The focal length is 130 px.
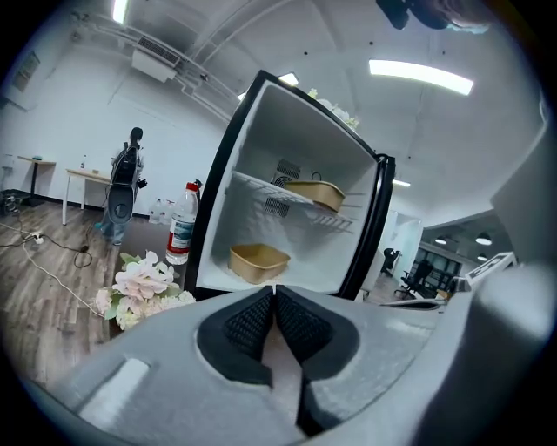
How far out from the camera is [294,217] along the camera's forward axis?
49.5 cm

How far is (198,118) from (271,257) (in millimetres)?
3599

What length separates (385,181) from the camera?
310mm

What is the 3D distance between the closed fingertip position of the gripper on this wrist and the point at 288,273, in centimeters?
29.1

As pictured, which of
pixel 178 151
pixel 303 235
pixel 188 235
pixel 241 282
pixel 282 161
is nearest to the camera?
pixel 241 282

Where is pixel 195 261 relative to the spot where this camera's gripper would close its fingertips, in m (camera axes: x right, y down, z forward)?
(-0.143, 0.016, 0.087)

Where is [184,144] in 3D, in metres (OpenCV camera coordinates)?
(-2.025, -1.705, 2.330)

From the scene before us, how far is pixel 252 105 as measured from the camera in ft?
0.617

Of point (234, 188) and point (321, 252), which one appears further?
point (321, 252)

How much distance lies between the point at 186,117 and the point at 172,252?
11.347ft

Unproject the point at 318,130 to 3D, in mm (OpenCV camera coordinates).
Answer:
(110, -230, 286)

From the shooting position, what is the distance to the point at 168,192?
7.861 feet

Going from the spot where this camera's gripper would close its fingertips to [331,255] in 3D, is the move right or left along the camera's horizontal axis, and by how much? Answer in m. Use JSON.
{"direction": "right", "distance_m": 0.176}

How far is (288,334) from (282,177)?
43.7cm

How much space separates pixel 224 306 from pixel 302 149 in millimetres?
453

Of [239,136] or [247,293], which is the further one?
[239,136]

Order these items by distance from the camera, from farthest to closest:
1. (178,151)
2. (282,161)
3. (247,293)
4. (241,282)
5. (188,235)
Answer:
1. (178,151)
2. (282,161)
3. (188,235)
4. (241,282)
5. (247,293)

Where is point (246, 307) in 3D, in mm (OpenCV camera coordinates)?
(-18, 54, 72)

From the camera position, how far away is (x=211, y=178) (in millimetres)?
188

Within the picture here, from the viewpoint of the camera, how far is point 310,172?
48.6 cm

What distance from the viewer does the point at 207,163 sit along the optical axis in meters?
2.896

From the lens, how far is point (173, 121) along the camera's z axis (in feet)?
6.479

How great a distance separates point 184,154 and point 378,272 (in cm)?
354.3

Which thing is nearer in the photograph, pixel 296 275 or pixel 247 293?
pixel 247 293

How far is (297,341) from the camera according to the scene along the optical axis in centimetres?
7.2

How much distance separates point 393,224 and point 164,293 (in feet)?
17.938

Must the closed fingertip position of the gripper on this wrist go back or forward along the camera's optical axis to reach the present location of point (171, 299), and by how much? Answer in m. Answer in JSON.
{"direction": "forward", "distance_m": 0.036}
